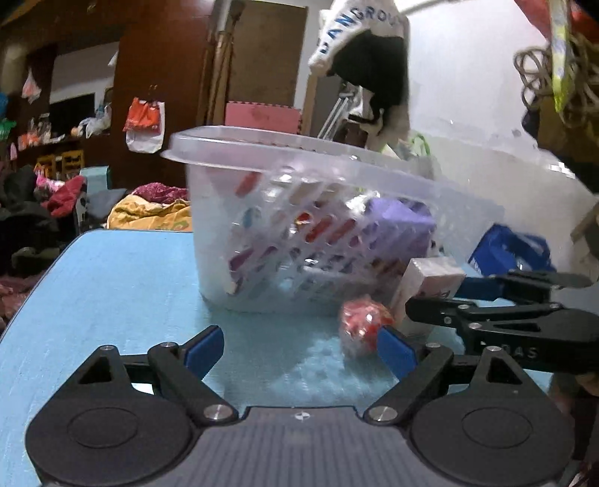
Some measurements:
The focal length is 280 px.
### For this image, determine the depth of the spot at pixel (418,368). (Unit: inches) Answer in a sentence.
In camera coordinates, the spot at pixel (418,368) has a depth of 3.4 inches.

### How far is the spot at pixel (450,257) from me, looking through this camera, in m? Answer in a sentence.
The distance from the camera to the spot at pixel (450,257) is 0.208 metres.

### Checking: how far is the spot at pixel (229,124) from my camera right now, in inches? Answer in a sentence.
The camera sees the spot at pixel (229,124) at a depth of 92.4 inches.

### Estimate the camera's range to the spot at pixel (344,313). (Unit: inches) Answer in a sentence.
Measured from the camera, the spot at pixel (344,313) is 7.8 inches away.

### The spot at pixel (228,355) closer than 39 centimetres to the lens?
yes

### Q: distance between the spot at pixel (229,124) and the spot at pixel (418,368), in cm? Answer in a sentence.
The distance of the spot at pixel (229,124) from the spot at pixel (418,368) is about 273.9 centimetres.

